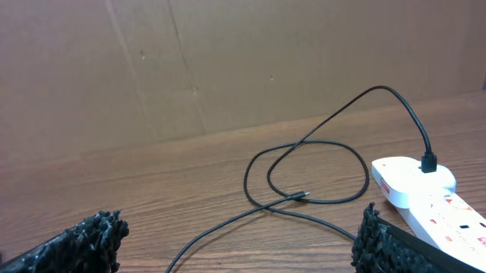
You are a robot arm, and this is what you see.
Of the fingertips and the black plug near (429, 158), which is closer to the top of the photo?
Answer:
the black plug near (429, 158)
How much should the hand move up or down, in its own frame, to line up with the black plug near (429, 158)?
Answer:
65 mm down
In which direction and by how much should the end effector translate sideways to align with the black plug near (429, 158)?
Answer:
209 mm to the right
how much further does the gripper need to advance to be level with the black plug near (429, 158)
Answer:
166 mm
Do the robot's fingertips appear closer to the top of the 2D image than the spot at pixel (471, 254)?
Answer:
yes
